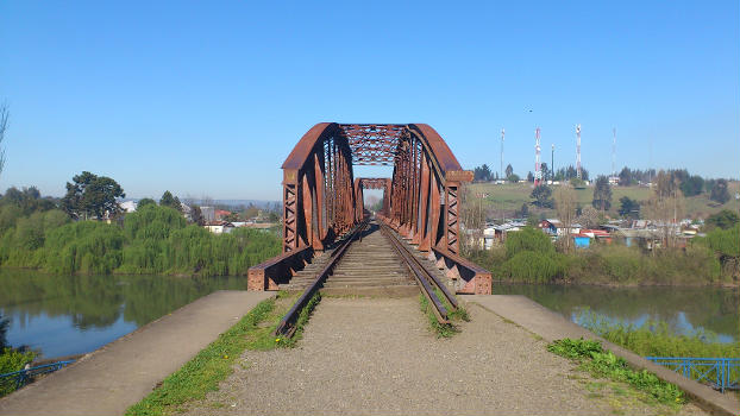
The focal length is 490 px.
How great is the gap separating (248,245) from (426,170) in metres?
47.3

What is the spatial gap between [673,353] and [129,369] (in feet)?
75.4

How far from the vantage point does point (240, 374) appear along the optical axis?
16.6ft

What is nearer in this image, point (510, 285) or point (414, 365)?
point (414, 365)

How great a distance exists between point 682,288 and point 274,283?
56.4 metres

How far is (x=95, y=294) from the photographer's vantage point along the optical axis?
46.5 metres

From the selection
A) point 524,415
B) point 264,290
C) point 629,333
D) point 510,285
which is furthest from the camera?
point 510,285

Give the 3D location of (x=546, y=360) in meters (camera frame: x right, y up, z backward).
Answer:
(1.99, -1.73, -5.53)

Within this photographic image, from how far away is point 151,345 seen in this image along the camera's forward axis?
5.96m

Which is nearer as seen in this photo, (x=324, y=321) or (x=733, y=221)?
(x=324, y=321)

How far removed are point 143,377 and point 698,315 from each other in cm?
4808

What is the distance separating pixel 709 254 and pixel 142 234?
67327 millimetres

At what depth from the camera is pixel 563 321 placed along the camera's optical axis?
24.2 feet

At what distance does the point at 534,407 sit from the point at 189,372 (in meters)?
3.34

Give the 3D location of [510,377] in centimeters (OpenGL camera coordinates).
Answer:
(144, -173, -500)

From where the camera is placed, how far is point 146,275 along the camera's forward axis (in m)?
56.8

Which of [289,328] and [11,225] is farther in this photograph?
[11,225]

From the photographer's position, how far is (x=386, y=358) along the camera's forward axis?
566 cm

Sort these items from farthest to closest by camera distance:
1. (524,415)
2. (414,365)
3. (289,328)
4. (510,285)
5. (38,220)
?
(38,220)
(510,285)
(289,328)
(414,365)
(524,415)

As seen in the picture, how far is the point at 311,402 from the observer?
4.35 meters

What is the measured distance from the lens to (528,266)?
55250 mm

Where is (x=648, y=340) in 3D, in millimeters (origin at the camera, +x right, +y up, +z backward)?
(12192, -5797, -21406)

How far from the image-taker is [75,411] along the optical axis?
4039mm
